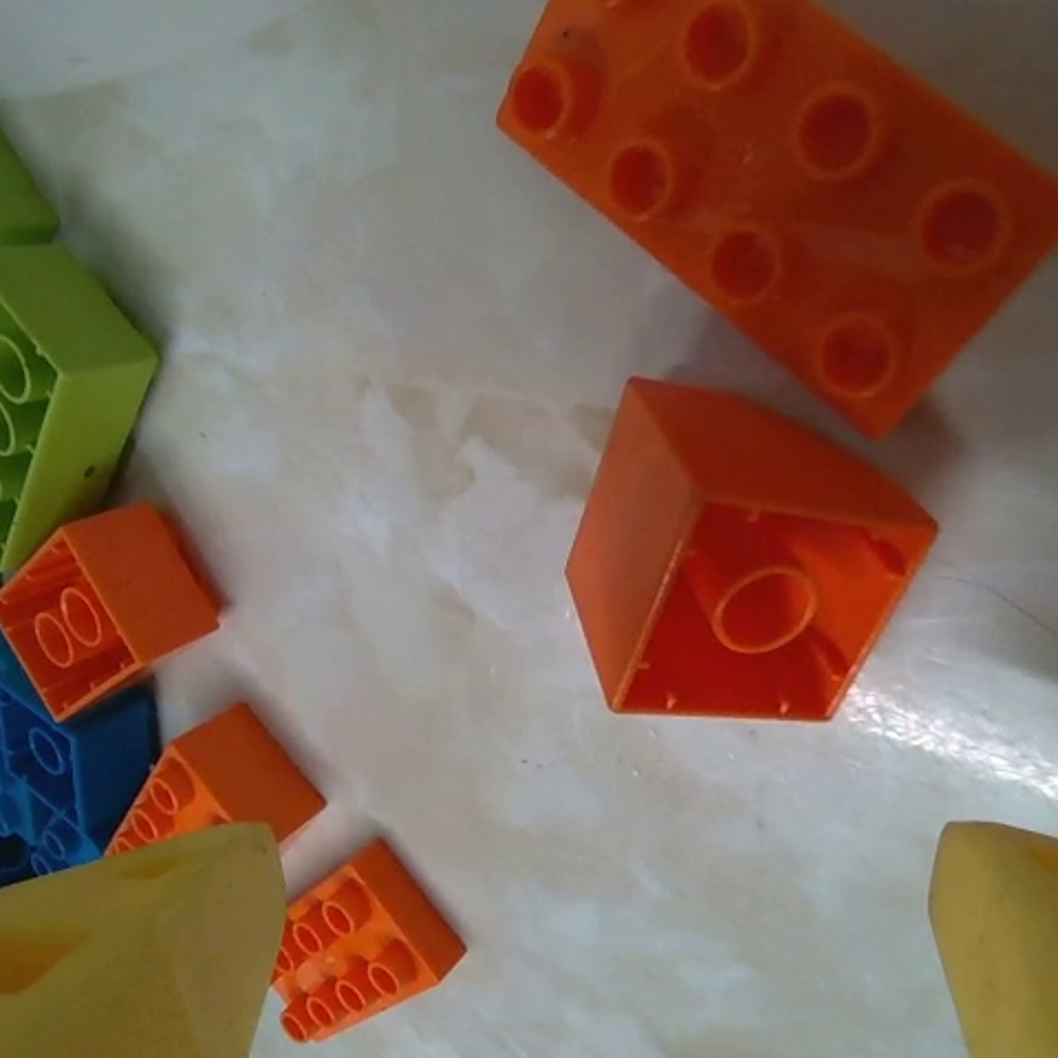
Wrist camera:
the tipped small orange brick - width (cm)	4.1
